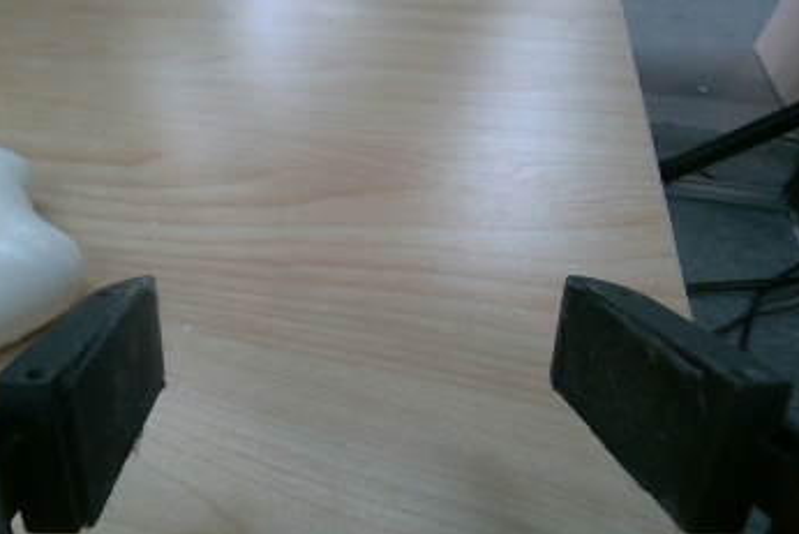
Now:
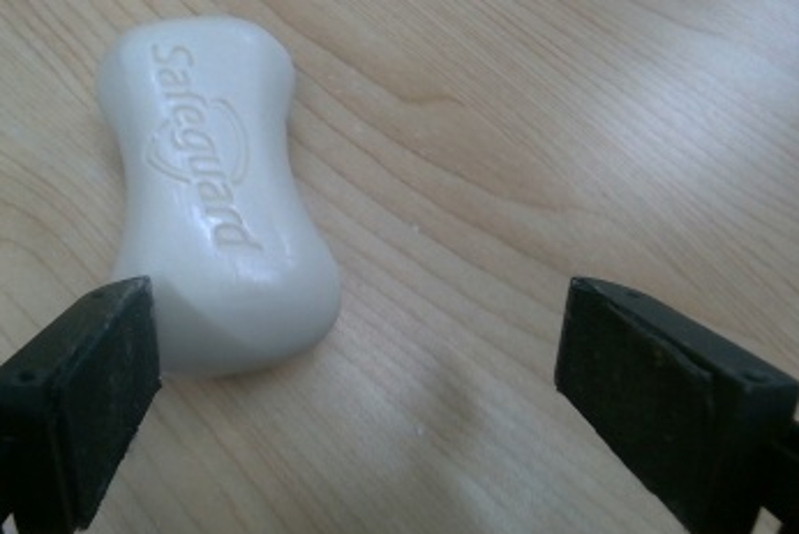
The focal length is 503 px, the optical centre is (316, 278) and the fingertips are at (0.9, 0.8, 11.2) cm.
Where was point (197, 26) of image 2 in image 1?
out of view
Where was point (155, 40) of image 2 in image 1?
out of view
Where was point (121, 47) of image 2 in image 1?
out of view
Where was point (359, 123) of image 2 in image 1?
[99, 187]
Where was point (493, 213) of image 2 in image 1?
[208, 195]
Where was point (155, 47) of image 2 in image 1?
out of view
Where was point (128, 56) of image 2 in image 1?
out of view
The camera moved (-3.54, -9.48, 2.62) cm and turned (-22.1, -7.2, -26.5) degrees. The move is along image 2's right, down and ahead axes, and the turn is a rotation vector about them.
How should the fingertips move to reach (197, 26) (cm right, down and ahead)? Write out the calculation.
Same point in image 1: out of view, so can't triangulate
Depth ≈ 12.2 cm
Right of the camera = (x - centre x) · depth / focal length = (197 - 316) · 12.2 / 503 = -2.9 cm
Down from the camera = (y - centre y) · depth / focal length = (26 - 278) · 12.2 / 503 = -6.1 cm
From the fingertips = (right, down, depth) - fingertips = (-2.9, -6.1, 12.2) - (0.9, 0.8, 11.2) = (-3.8, -6.9, 1.0) cm
Would closing now pinch that exact spot? no
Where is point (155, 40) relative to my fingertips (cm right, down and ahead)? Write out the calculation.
Same point in image 1: out of view, so can't triangulate
Depth ≈ 11.9 cm
Right of the camera = (x - centre x) · depth / focal length = (155 - 316) · 11.9 / 503 = -3.8 cm
Down from the camera = (y - centre y) · depth / focal length = (40 - 278) · 11.9 / 503 = -5.6 cm
From the fingertips = (right, down, depth) - fingertips = (-3.8, -5.6, 11.9) - (0.9, 0.8, 11.2) = (-4.7, -6.4, 0.7) cm
Would closing now pinch that exact spot? no
